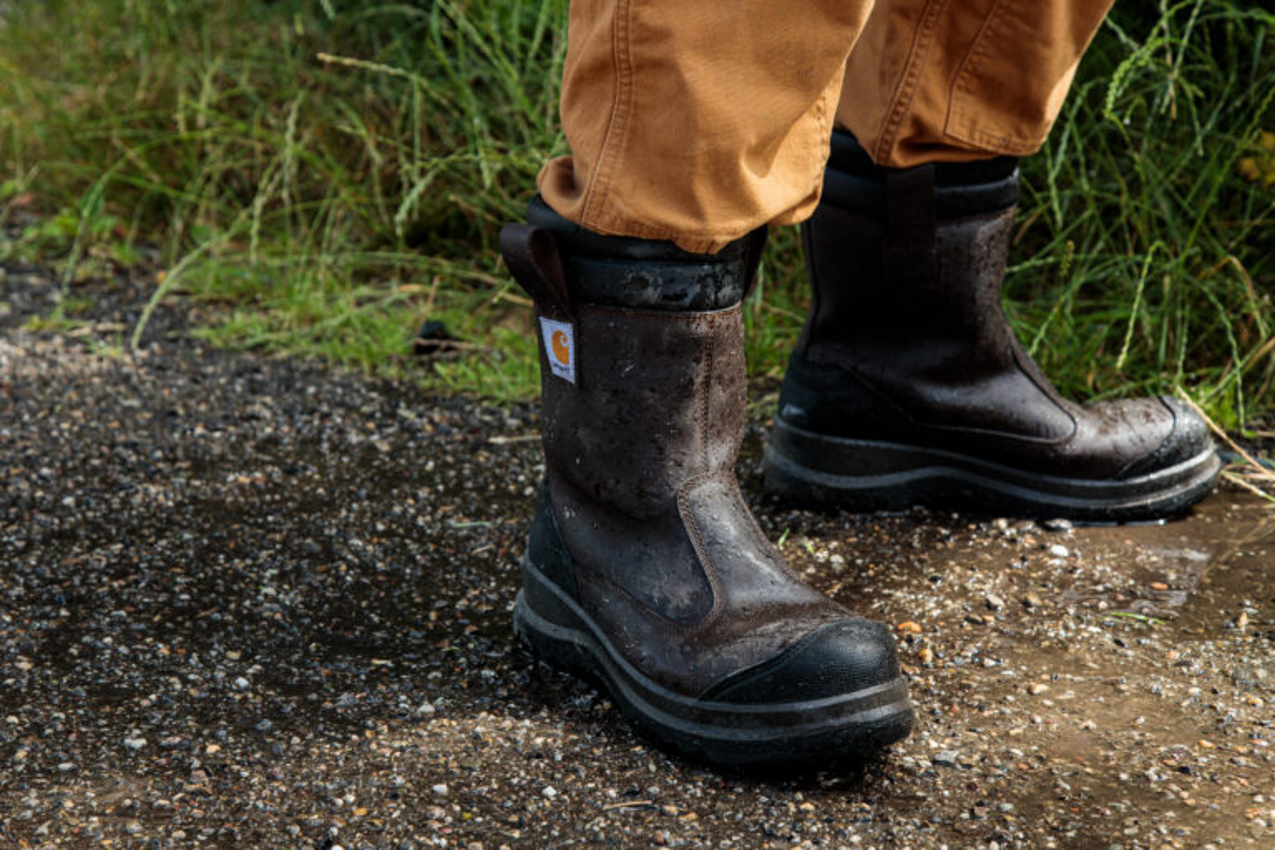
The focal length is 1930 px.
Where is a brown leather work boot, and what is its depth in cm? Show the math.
Position in the image: (676, 517)
Endpoints: (542, 203), (771, 761)
Span in pixels = sqrt((771 - 542)^2 + (761 - 203)^2) = 603 px
Physical span: about 34.3 cm
Depth = focal length * physical span / span in pixels = 1930 * 34.3 / 603 = 109.8 cm
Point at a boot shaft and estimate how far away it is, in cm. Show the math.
Position in the image: (635, 359)
Endpoints: (605, 236), (668, 505)
Span in pixels = sqrt((668 - 605)^2 + (505 - 236)^2) = 276 px
Physical span: about 15.8 cm
Depth = focal length * physical span / span in pixels = 1930 * 15.8 / 276 = 110.5 cm
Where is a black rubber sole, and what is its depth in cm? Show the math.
Position in the image: (965, 480)
Endpoints: (762, 467), (1207, 493)
Span in pixels = sqrt((1207 - 762)^2 + (493 - 467)^2) = 446 px
Physical span: about 31.7 cm
Depth = focal length * physical span / span in pixels = 1930 * 31.7 / 446 = 137.2 cm
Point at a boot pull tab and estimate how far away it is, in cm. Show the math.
Position in the image: (545, 293)
Endpoints: (522, 224), (576, 384)
Span in pixels = sqrt((576 - 522)^2 + (384 - 224)^2) = 169 px
Physical span: about 9.6 cm
Depth = focal length * physical span / span in pixels = 1930 * 9.6 / 169 = 109.6 cm
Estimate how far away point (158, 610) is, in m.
1.238
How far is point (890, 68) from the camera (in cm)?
122.5
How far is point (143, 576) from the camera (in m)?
1.285
